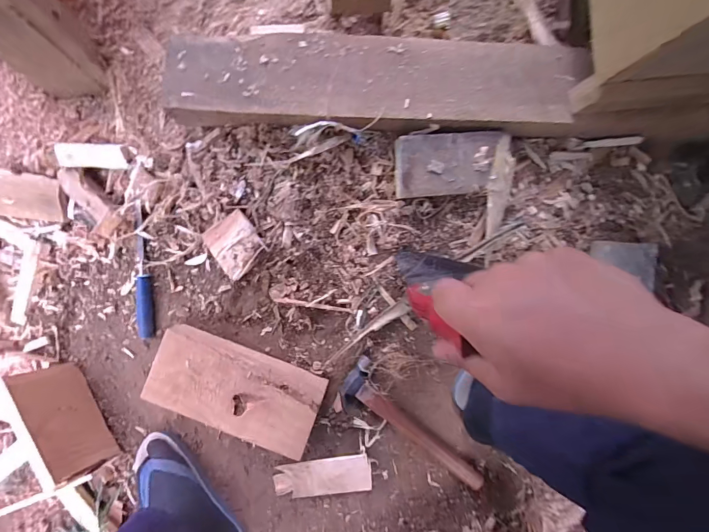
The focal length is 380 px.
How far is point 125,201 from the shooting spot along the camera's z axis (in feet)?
2.102

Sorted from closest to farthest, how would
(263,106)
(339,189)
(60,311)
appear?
(263,106)
(339,189)
(60,311)

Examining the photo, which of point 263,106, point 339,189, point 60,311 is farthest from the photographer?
point 60,311

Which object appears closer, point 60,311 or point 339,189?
point 339,189

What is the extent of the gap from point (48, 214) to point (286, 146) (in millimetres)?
479

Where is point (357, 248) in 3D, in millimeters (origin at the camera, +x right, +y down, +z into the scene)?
(5, -29, 618)

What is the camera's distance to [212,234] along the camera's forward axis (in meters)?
0.601

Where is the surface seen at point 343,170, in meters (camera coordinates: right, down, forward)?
(-0.018, -0.152, 0.605)

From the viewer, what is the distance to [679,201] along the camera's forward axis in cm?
63.9

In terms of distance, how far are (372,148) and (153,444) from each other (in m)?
0.611

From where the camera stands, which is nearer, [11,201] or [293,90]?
[293,90]

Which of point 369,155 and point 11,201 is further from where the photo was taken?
point 11,201

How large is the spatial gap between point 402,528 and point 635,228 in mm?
646

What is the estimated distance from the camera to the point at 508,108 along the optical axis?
570 mm

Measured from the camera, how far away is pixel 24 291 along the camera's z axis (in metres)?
0.717

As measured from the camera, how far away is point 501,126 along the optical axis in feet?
1.879

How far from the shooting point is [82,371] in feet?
2.286

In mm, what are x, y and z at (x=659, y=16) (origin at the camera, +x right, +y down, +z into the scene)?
(336, -275, 416)

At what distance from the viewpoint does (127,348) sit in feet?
2.213

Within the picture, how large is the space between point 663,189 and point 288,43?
0.658 metres

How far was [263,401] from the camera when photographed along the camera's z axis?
585 mm

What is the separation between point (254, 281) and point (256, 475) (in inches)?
12.75

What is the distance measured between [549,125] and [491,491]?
1.987ft
